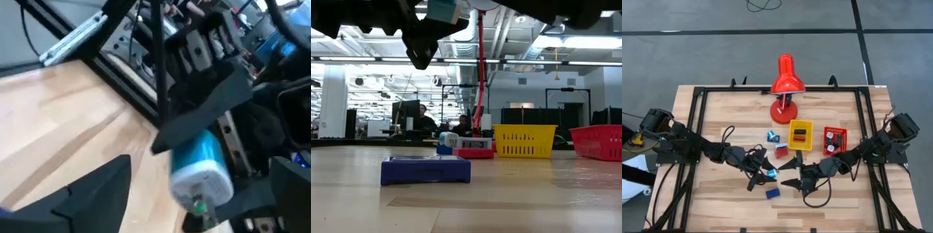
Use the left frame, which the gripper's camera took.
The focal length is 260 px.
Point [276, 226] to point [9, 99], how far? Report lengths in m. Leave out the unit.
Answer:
0.343
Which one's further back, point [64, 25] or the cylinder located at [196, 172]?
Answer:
point [64, 25]
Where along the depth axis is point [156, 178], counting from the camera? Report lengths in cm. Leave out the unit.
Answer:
43.6
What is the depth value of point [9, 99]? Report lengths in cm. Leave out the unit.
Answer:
35.0
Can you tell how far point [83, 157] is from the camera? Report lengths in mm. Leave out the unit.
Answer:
360
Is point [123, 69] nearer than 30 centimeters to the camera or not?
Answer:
No
